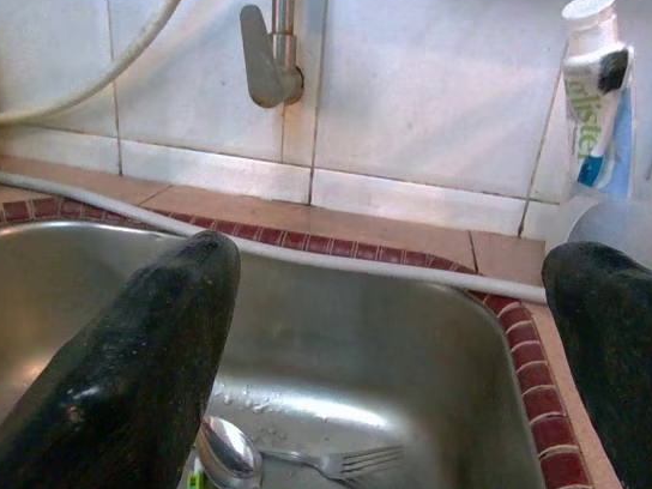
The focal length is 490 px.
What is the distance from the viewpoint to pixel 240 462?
1.208 ft

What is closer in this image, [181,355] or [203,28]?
[181,355]

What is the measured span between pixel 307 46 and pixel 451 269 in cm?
21.7

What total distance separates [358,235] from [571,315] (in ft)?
1.019

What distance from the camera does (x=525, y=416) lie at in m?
0.239

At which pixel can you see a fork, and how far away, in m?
[326, 463], 0.374 m

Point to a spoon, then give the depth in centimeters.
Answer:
(230, 453), 37.3 centimeters

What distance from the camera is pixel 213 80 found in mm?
421

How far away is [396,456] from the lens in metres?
0.372

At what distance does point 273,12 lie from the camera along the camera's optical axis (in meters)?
0.359

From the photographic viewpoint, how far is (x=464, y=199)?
16.54 inches

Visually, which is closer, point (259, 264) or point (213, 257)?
point (213, 257)

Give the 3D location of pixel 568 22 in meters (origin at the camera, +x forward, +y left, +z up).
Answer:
(0.271, -0.144, 0.132)

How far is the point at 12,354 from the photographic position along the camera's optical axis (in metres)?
0.396

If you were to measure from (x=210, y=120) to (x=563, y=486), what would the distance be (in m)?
0.379

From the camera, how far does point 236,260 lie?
0.099 metres

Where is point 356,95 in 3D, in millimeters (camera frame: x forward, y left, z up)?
(404, -26, 128)

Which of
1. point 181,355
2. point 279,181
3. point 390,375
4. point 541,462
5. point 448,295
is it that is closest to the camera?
point 181,355

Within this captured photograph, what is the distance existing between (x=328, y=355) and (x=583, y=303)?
328 millimetres
